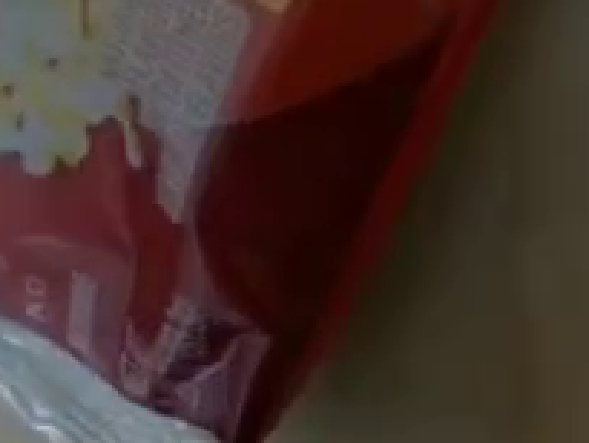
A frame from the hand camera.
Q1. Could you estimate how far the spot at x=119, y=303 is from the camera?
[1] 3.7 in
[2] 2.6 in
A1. 1

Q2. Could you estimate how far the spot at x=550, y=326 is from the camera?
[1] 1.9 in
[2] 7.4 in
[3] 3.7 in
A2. 3

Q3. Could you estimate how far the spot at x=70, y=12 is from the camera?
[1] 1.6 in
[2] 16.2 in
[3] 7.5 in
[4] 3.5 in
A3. 4

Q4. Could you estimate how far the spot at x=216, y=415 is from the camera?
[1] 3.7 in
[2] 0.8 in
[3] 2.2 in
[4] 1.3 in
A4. 1

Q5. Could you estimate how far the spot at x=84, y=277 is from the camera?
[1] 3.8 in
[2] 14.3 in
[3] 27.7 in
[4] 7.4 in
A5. 1

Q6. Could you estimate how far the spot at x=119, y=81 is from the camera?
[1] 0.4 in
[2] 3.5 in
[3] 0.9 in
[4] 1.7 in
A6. 2

